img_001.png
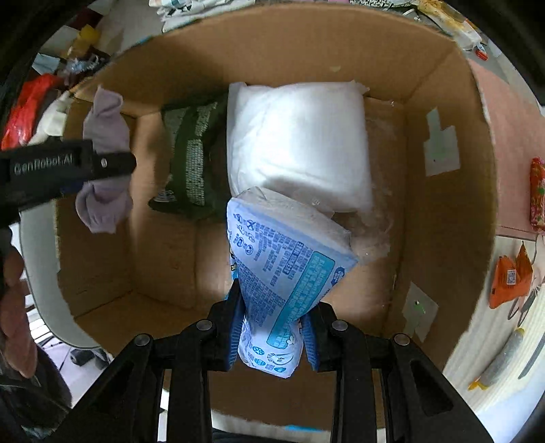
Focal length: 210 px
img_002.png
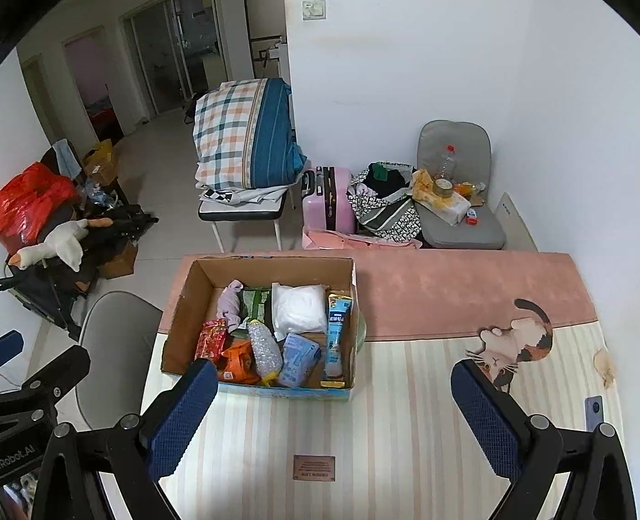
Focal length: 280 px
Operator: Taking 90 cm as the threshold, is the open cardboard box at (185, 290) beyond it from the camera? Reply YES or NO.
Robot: NO
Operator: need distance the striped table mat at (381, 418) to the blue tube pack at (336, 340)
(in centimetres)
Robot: 16.9 cm
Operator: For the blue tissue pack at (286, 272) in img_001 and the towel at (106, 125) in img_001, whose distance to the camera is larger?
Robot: the towel
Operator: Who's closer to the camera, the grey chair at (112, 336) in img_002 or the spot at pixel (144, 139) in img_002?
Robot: the grey chair at (112, 336) in img_002
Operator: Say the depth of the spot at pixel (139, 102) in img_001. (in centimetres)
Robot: 16.6 cm
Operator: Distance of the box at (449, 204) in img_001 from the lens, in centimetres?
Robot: 9.2 cm
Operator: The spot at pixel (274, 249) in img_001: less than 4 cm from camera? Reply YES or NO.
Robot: NO
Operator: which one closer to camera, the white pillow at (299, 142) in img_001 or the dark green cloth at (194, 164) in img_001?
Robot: the white pillow
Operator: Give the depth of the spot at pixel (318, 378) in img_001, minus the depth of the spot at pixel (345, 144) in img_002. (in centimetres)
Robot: -112.6 cm
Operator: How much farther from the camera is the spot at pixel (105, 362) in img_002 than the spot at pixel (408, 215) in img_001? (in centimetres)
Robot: 29.9 cm
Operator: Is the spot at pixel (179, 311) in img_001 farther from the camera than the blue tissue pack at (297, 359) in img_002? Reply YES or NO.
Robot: NO
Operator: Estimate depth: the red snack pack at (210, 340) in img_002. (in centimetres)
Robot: 49.5 cm
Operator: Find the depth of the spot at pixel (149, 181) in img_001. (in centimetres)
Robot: 22.3 cm
